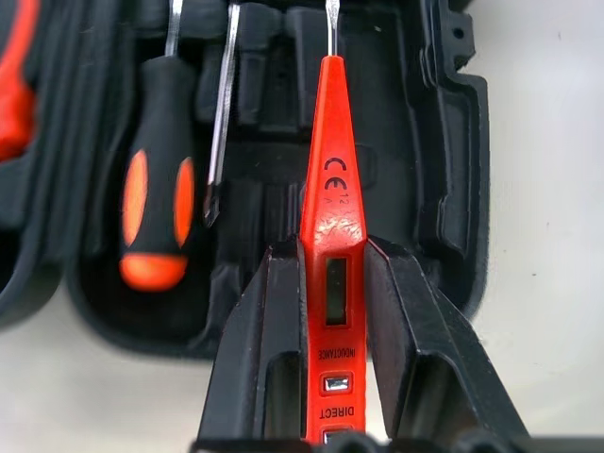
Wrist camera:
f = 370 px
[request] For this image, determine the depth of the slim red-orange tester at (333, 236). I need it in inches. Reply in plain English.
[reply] The slim red-orange tester at (333, 236) sits 3.7 in from the camera.
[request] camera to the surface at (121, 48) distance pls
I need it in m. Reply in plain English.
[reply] In camera coordinates, the surface at (121, 48) has a depth of 0.134 m.
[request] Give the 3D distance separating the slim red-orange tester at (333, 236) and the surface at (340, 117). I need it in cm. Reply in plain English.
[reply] distance from the slim red-orange tester at (333, 236) to the surface at (340, 117) is roughly 3.1 cm
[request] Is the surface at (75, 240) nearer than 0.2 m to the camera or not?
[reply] yes
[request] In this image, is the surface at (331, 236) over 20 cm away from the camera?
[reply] no
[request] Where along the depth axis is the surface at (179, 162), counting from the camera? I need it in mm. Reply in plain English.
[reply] The surface at (179, 162) appears at a camera distance of 129 mm.
